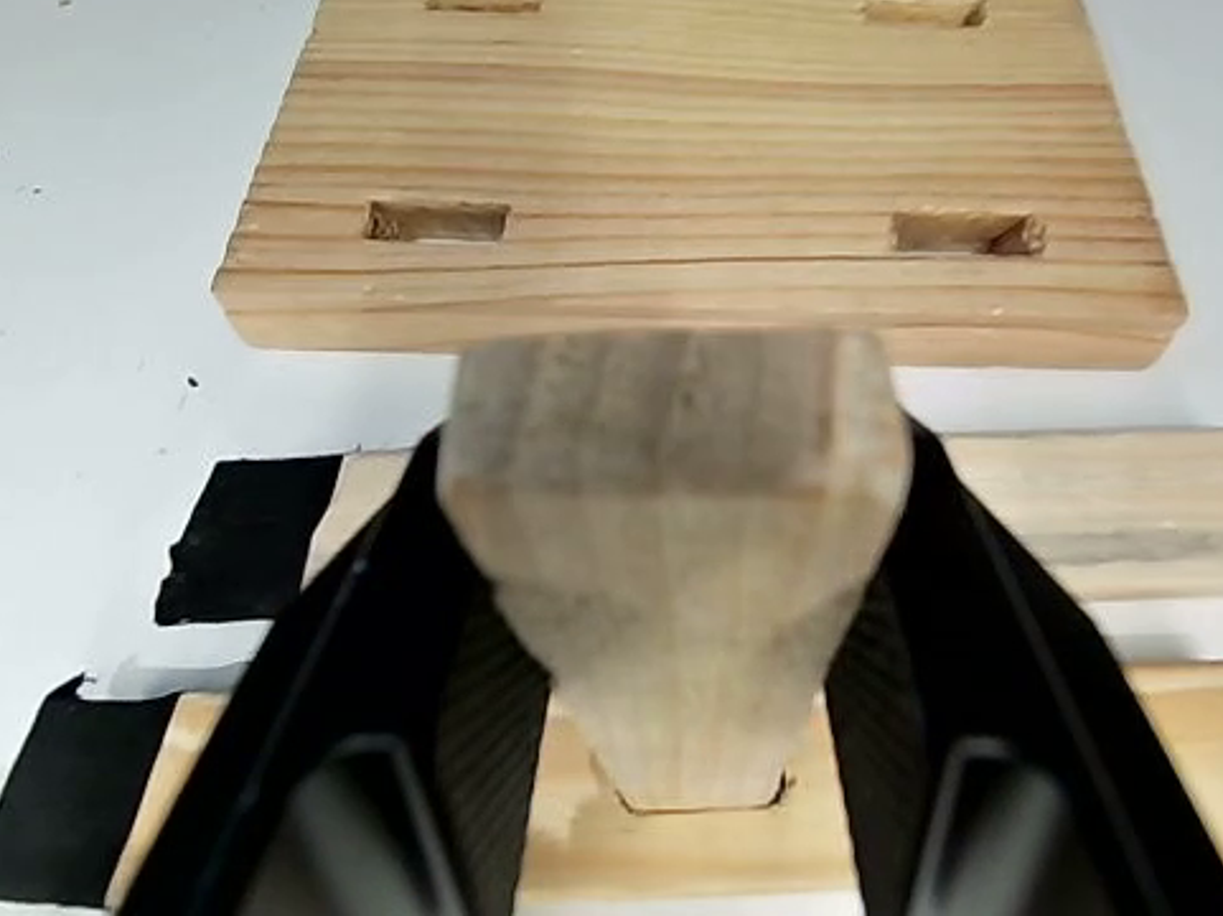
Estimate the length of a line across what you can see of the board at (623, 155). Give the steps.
Physical size ~ 22.8 cm
Edges: (269, 147), (1138, 169)
Apparent size = sqrt((1138 - 269)**2 + (169 - 147)**2) = 869 px
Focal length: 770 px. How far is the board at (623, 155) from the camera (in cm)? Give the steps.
Distance = focal length * physical size / apparent size = 770 * 22.8 / 869 = 20.2 cm
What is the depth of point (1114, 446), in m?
0.169
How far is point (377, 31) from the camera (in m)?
0.226
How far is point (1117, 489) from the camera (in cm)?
16.4
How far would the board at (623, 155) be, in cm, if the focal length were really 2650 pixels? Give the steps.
Distance = focal length * physical size / apparent size = 2650 * 22.8 / 869 = 69.5 cm
